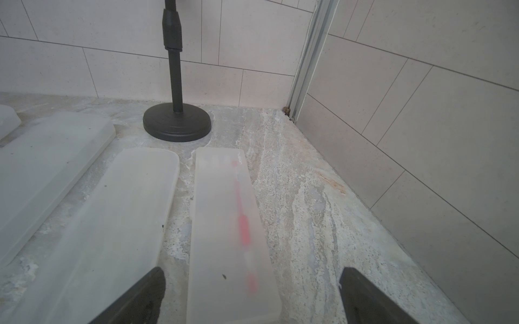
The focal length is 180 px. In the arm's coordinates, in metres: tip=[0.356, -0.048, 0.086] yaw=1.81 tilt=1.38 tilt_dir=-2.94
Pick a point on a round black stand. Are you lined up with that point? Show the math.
Round black stand: at (173, 122)
Going straight down, the gripper lands at: (238, 319)
Gap right in the picture ≈ -0.129 m
Gap up in the picture ≈ 0.248 m
Picture right, in the arm's axes = (cos(yaw), sin(yaw)) = (cos(1.81), sin(1.81)) = (-0.237, 0.972)
Picture up, in the arm's axes = (-sin(yaw), cos(yaw)) = (-0.972, -0.237)
Move = gap right * picture right + gap up * picture up = -0.129 * (-0.237, 0.972) + 0.248 * (-0.972, -0.237) = (-0.210, -0.184) m
New position = tip + move = (0.356, -0.048) + (-0.210, -0.184) = (0.146, -0.232) m
Length of the move = sqrt((-0.210)^2 + (-0.184)^2) = 0.279 m
Lined up (within 0.02 m)? 0.279 >= 0.02, so no
